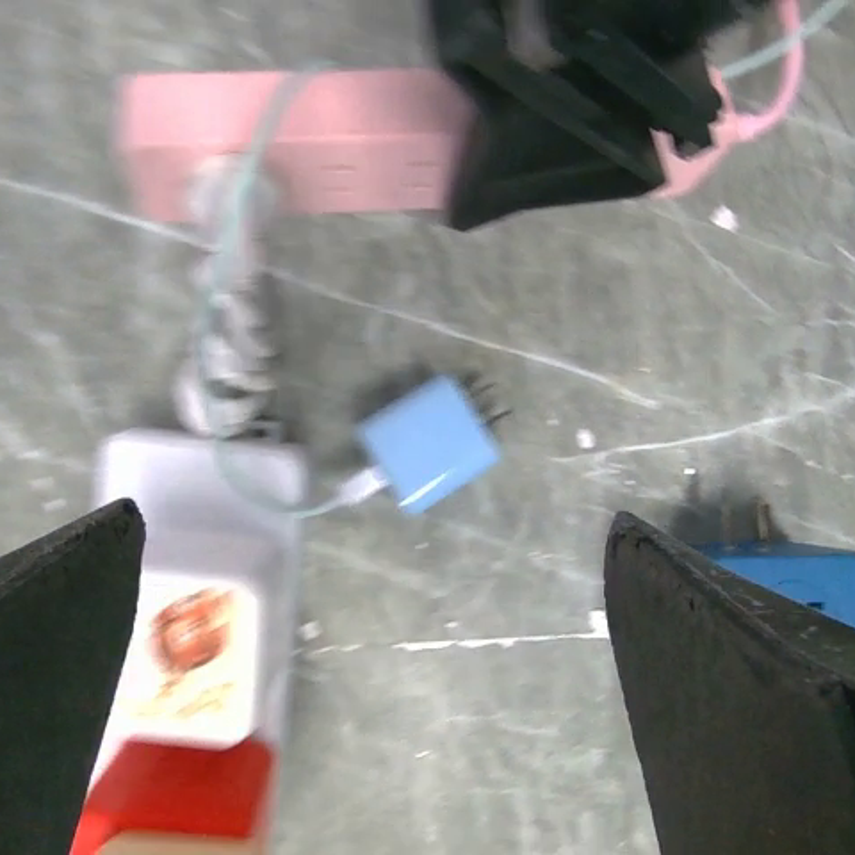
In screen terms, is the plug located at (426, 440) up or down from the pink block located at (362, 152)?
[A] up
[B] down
[B]
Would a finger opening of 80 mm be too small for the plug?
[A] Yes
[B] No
[B]
